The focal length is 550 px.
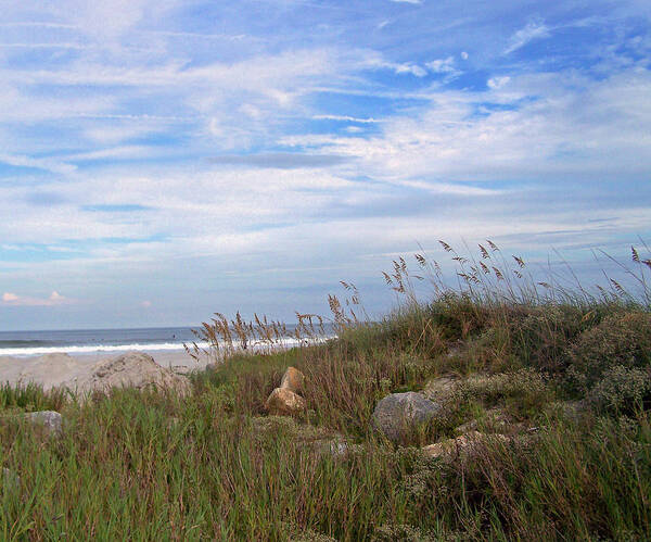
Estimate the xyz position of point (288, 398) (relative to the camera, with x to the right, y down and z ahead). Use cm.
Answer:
(-51, 172, 751)

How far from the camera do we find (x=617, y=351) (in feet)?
20.2

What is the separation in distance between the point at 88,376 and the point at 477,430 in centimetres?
818

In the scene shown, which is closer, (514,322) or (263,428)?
(263,428)

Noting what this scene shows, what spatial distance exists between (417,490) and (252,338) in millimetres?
7734

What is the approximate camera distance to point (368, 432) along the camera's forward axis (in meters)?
6.05

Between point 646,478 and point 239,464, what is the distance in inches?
107

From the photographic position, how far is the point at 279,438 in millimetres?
4867

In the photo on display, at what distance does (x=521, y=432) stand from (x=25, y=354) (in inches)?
1245

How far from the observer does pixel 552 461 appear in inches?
148

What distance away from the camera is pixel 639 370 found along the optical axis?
555 cm

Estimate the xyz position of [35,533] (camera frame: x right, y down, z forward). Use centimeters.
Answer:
(-164, 148, 312)

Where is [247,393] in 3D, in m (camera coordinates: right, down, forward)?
(-1.12, 1.77, 7.99)

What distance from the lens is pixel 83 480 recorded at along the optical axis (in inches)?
152

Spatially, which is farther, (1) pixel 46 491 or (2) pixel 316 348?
(2) pixel 316 348

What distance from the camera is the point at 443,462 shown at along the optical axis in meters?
4.40

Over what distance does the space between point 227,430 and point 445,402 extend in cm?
262

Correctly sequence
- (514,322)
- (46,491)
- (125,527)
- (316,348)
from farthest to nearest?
(316,348) → (514,322) → (46,491) → (125,527)

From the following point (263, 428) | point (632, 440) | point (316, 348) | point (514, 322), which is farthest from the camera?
point (316, 348)

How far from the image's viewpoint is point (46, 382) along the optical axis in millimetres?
11719

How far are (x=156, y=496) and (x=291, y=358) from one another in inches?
263

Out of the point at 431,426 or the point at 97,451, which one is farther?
the point at 431,426

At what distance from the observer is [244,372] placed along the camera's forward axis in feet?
30.2
